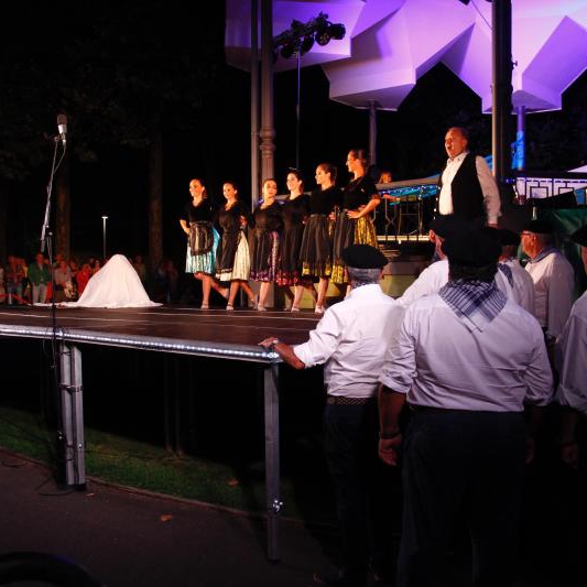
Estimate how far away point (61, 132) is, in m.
7.033
